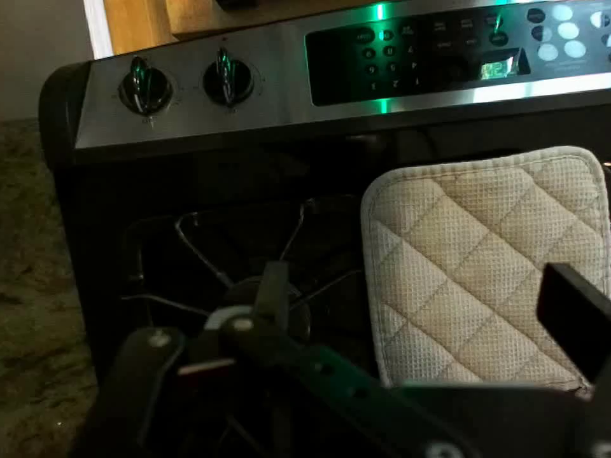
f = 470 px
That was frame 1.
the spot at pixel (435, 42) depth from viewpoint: 41.1 centimeters
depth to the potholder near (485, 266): 37.8 centimeters
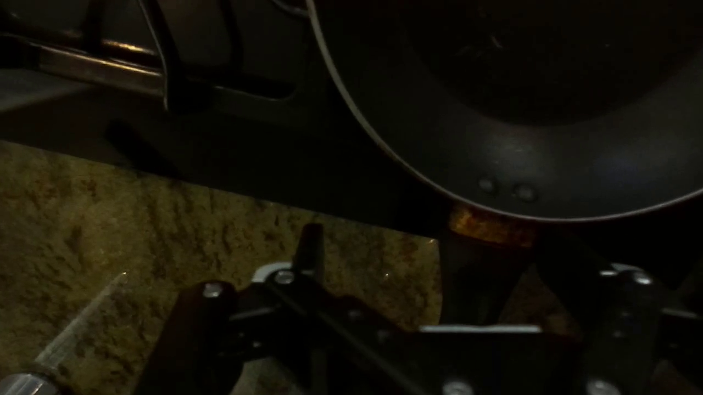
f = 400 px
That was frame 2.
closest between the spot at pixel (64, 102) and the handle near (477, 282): The handle near (477, 282)
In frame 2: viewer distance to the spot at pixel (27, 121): 25.9 centimeters
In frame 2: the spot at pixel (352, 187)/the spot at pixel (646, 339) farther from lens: The spot at pixel (352, 187)
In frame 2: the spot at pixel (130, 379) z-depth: 36.1 centimeters
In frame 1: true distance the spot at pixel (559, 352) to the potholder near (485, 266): 10.1 centimeters
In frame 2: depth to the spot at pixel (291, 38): 21.6 centimeters
